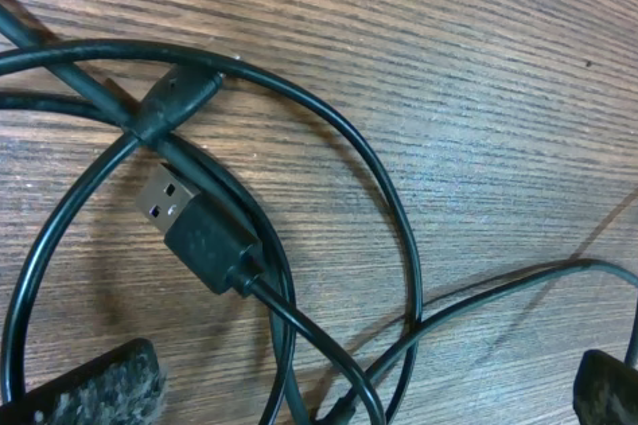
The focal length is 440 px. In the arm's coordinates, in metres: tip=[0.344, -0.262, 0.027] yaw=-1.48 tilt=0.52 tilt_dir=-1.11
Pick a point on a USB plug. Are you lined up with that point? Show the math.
USB plug: pixel (205, 240)
Going straight down, the gripper lands at: (306, 294)
Offset right in the picture ≈ -0.028 m
Offset up in the picture ≈ 0.027 m
Picture right, in the arm's axes = (cos(yaw), sin(yaw)) = (cos(-1.48), sin(-1.48)) = (0.091, -0.996)
Picture up, in the arm's axes = (-sin(yaw), cos(yaw)) = (0.996, 0.091)
Move = offset right × picture right + offset up × picture up = -0.028 × (0.091, -0.996) + 0.027 × (0.996, 0.091) = (0.024, 0.030) m
Target = tip + move = (0.344, -0.262) + (0.024, 0.030) = (0.368, -0.232) m
Distance to move = √(0.024² + 0.030²) = 0.038 m
Lined up (within 0.02 m)? 0.038 ≥ 0.02, so no
